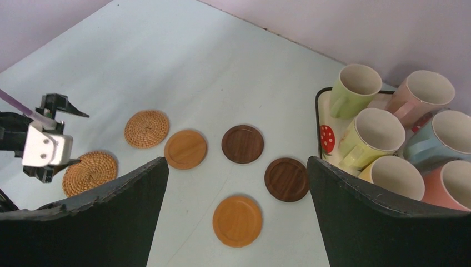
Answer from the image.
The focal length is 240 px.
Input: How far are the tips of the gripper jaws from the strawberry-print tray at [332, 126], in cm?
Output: 43.5
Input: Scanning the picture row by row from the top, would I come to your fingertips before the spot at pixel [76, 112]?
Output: Nope.
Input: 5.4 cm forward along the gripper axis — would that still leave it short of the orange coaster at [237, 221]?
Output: Yep.
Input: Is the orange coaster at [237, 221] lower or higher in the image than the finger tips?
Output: Lower.
